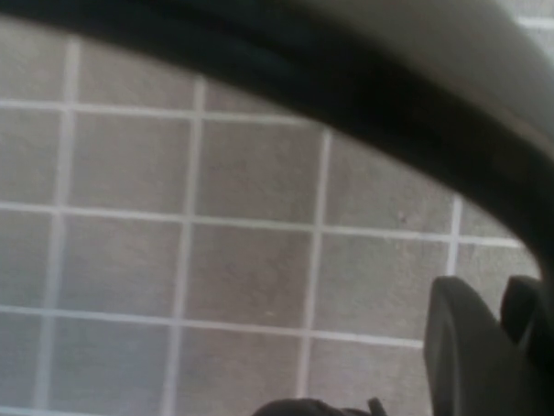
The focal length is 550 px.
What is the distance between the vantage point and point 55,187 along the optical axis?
0.22 metres

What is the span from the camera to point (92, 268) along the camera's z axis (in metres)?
0.22

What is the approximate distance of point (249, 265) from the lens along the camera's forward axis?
0.21m

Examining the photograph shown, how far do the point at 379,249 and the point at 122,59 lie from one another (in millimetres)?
124

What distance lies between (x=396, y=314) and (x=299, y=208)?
0.05 meters

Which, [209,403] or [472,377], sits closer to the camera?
[472,377]

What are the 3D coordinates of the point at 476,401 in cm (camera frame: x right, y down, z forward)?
(2.0, 2.0, 5.6)

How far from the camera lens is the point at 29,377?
218 mm

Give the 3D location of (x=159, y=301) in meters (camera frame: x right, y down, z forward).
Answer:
(-0.045, 0.036, 0.214)

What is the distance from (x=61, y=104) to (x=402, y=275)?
0.15 meters

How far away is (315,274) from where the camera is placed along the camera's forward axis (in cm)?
20.9

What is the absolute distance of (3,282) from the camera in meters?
0.22

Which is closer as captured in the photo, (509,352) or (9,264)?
(509,352)

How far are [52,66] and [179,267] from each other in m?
0.09

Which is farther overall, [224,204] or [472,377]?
[224,204]

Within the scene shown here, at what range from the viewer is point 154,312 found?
0.701 ft

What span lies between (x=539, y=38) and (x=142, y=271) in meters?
0.17

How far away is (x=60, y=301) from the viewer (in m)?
0.22

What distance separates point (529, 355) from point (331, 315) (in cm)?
13.6

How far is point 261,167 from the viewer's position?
0.21 m

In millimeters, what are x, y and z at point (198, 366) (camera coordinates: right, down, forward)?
(-30, 61, 212)
